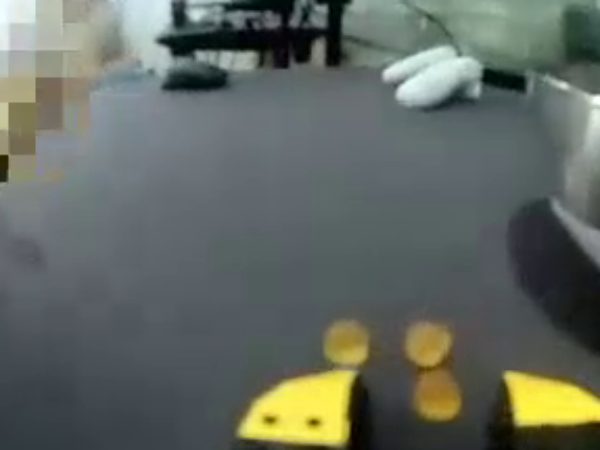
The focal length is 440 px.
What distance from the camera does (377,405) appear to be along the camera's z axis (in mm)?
127

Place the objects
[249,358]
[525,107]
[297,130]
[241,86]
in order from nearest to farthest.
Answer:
1. [249,358]
2. [297,130]
3. [525,107]
4. [241,86]

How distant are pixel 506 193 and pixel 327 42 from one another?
2.398ft

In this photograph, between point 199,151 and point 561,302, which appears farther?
point 199,151

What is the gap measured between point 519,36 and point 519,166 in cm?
52.2

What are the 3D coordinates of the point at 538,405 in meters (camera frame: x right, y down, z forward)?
(0.050, 0.043, 0.083)

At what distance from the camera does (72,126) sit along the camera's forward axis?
0.424 meters

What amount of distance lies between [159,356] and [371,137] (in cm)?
26.5

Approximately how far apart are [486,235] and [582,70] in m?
0.102

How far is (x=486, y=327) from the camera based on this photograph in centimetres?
15.1

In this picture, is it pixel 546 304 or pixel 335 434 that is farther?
pixel 546 304

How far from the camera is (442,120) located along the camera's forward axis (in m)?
0.403

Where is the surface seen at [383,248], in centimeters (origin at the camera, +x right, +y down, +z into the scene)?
(3.9, 1.1, 20.6)

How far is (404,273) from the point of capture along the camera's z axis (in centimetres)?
18.8

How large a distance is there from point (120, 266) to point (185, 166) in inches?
4.96

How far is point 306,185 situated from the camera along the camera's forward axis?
27.4 cm

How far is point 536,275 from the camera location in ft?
0.574

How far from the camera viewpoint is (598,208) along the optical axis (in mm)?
112

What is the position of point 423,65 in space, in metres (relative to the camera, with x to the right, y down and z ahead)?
(0.152, -0.204, 0.520)

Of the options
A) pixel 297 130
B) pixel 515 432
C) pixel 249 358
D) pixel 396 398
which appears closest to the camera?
pixel 515 432

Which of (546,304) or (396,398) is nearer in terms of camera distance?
(396,398)

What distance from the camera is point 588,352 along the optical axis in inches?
5.09

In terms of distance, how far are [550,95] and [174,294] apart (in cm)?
16.4
